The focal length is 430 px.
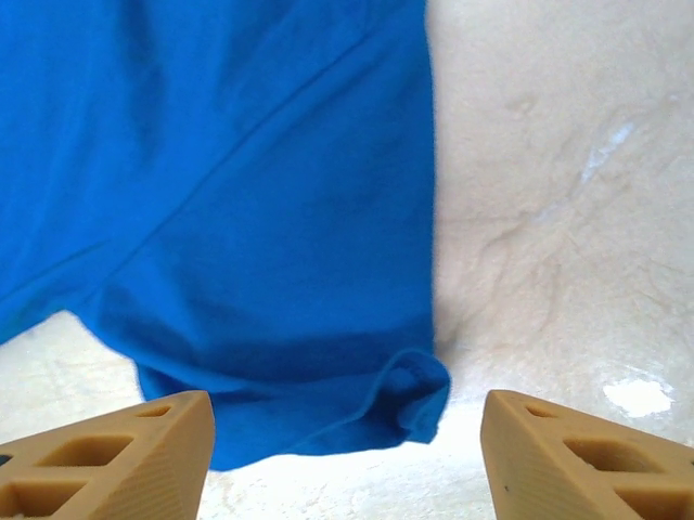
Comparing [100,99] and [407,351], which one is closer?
[407,351]

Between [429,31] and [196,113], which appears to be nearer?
[429,31]

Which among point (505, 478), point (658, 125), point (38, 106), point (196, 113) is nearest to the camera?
point (505, 478)

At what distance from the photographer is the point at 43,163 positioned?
21.0 centimetres

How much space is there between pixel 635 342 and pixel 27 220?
27.3 centimetres

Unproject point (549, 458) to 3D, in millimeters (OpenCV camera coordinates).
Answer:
(31, 31, 65)

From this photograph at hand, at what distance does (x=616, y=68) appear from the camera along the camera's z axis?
140mm

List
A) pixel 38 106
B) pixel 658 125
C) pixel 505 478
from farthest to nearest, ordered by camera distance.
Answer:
pixel 38 106 > pixel 658 125 > pixel 505 478

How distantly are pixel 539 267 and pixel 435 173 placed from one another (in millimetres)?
50

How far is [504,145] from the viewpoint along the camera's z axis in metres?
0.151

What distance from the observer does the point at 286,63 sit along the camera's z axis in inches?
6.69

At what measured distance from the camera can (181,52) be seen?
181 millimetres

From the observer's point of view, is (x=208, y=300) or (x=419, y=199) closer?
(x=419, y=199)

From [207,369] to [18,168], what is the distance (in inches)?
5.72

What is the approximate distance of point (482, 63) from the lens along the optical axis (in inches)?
5.99

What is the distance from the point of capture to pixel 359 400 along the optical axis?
0.510 ft

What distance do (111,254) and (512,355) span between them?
17.9 cm

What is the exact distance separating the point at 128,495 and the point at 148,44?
186 millimetres

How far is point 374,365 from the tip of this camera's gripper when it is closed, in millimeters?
75

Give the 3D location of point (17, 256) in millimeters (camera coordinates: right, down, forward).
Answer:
(-168, -1, 218)

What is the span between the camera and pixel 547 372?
151 mm

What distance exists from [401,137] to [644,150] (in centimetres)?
8.1

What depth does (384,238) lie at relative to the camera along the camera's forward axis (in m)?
0.165

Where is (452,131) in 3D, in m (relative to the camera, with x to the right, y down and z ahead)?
(0.040, -0.046, 0.156)

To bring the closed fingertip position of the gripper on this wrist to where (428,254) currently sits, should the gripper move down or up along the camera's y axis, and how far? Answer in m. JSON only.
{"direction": "up", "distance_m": 0.035}

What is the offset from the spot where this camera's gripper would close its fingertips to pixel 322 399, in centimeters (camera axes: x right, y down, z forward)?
(-0.9, 2.0, 6.7)

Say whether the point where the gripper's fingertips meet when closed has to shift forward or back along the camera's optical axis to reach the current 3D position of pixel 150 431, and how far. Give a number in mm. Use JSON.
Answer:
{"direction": "back", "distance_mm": 21}
